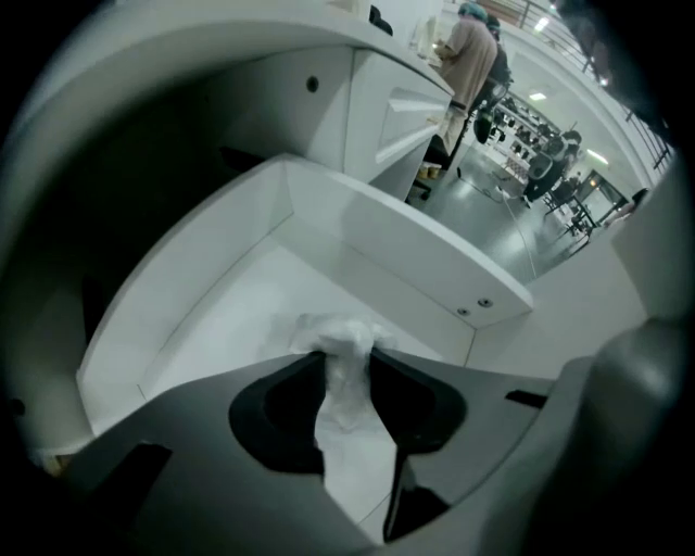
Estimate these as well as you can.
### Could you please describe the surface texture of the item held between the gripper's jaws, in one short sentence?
It looks soft, crumpled and wrinkled.

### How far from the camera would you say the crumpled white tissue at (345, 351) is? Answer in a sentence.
Relative to the camera, the crumpled white tissue at (345, 351) sits at a depth of 3.6 in.

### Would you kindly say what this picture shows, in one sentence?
A wide-angle view shows a gripper holding a crumpled white item over an open white drawer, with people and equipment in a large room in the background.

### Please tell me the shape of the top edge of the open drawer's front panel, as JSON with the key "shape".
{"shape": "curved"}

